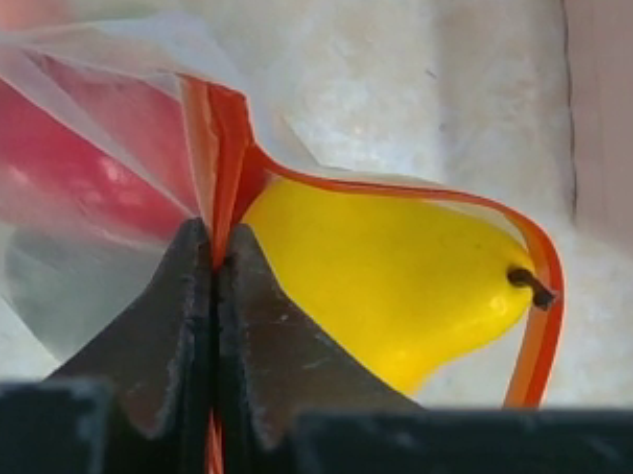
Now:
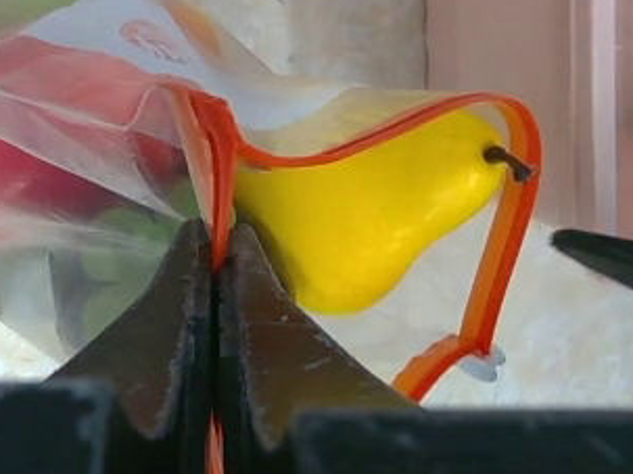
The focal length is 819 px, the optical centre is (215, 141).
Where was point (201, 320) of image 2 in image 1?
on the gripper
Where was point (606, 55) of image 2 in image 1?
out of view
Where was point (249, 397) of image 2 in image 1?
on the gripper
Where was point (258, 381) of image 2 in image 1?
on the gripper
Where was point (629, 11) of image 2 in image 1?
out of view
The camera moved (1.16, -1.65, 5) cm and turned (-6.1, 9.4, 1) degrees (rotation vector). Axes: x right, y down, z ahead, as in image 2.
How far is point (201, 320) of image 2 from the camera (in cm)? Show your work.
Same point in image 1: it moves with the camera, so can't triangulate
Estimated depth ≈ 10.1 cm
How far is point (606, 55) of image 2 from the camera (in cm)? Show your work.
Same point in image 1: out of view, so can't triangulate
Estimated depth ≈ 30.3 cm
